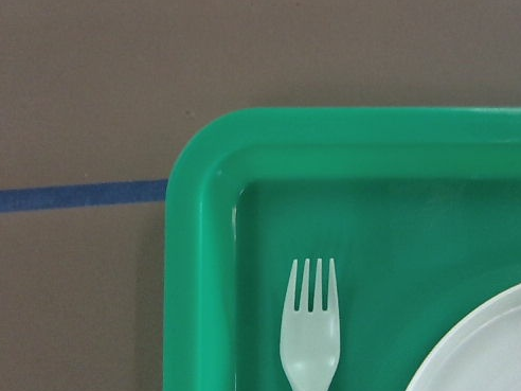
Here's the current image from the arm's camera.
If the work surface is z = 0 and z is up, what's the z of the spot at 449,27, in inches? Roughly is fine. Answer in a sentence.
Its height is 0 inches.
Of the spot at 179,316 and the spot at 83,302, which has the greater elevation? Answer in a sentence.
The spot at 179,316 is higher.
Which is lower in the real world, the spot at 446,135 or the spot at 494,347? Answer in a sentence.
The spot at 494,347 is lower.
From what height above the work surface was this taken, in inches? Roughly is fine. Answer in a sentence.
It's 9 inches up.
